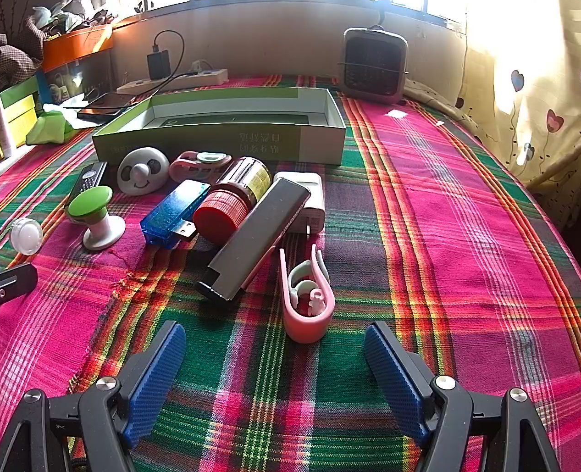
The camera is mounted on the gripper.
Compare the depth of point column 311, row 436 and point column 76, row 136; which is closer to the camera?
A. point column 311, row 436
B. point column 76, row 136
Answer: A
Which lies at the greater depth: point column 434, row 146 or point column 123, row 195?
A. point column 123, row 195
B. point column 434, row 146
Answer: B
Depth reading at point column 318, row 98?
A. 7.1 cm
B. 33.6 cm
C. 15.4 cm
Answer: B
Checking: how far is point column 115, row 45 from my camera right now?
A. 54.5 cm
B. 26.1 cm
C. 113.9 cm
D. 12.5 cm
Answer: A
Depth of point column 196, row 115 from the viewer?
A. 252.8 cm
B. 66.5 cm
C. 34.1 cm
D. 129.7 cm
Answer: C
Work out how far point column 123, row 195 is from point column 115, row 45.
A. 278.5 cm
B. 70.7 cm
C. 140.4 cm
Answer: B
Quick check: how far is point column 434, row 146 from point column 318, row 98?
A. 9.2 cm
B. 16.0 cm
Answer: B
